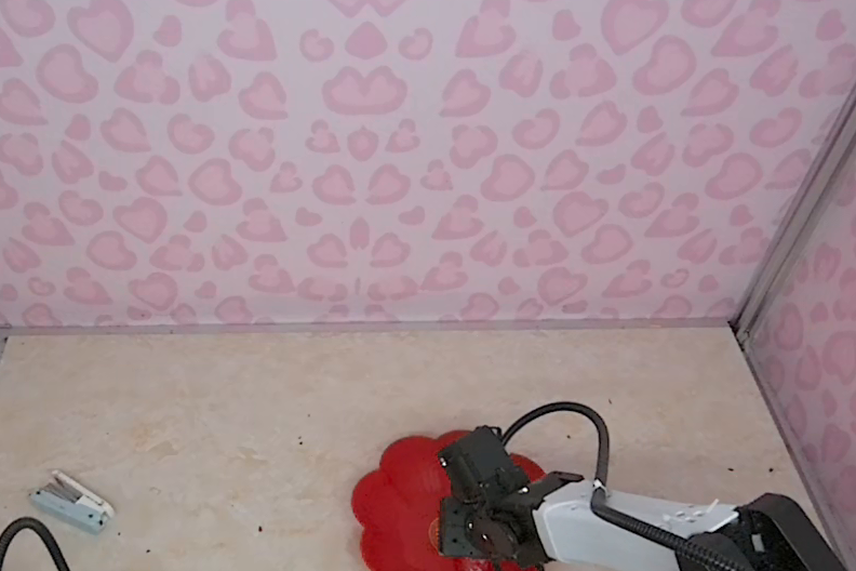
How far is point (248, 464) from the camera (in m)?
1.080
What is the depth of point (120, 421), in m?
1.134
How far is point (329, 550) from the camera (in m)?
0.995
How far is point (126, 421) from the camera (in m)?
1.123
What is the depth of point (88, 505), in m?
1.010
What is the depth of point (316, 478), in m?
1.066
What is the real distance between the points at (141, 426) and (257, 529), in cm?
23.6
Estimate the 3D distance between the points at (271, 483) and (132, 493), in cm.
18.1
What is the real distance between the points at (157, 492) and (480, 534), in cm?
44.1
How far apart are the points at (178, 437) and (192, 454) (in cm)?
3.5
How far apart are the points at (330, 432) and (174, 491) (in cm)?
22.4
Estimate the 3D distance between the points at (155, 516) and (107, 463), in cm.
11.1
